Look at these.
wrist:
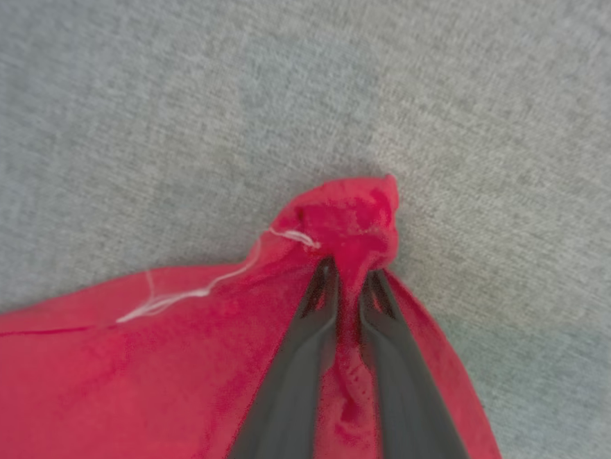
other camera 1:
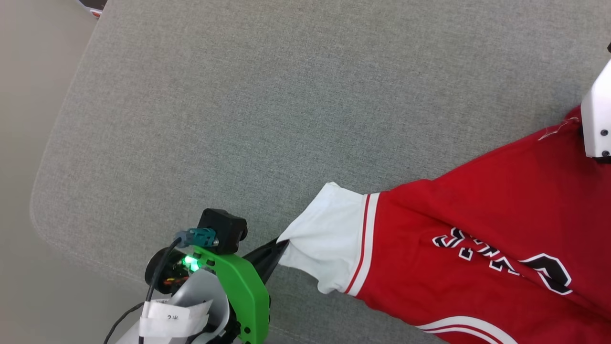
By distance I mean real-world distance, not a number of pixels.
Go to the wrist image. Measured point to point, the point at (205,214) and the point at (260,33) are 0.047m apart.
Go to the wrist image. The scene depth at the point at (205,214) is 0.094m.
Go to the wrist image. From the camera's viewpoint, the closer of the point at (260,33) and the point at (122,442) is the point at (260,33).
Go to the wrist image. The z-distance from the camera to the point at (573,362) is 0.098m.
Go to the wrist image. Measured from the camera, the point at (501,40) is 0.078m away.
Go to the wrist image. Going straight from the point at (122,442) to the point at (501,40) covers 0.161m.
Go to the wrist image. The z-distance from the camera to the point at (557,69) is 0.079m.
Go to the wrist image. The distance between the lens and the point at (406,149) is 0.085m.
